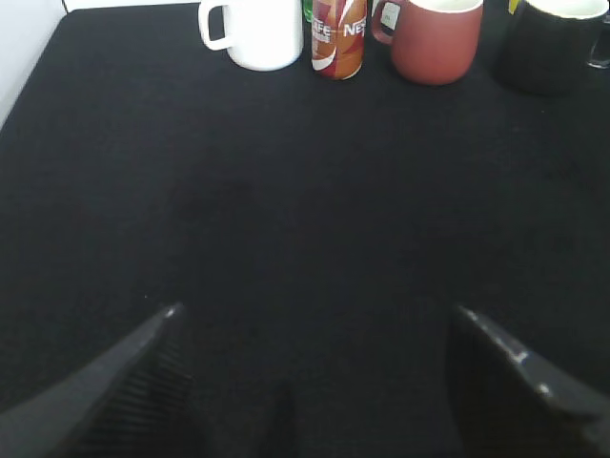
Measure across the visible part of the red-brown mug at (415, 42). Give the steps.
True span ≈ 10.6 cm
Edges: (381, 42), (477, 42)
Apparent span = 477 - 381 = 96 px
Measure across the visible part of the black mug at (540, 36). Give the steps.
True span ≈ 8.1 cm
Edges: (509, 25), (589, 53)
Apparent span = √((589 - 509)² + (53 - 25)²) = 85 px
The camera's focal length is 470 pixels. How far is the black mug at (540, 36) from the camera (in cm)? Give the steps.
Distance from the camera = focal length · true span / apparent span = 470 · 8.1 / 85 = 44.8 cm
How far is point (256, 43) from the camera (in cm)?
49.2
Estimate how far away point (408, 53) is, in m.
0.484
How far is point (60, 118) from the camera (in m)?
0.460
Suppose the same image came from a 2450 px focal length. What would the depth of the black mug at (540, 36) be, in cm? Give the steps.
Distance from the camera = focal length · true span / apparent span = 2450 · 8.1 / 85 = 233.5 cm
